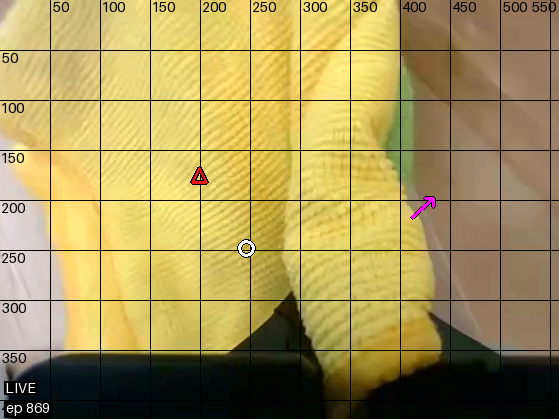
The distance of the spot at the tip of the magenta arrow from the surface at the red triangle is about 7.8 centimetres.
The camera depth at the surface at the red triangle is 13.3 centimetres.
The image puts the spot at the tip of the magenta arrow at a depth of 11.6 centimetres.
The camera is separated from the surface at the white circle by 12.6 centimetres.
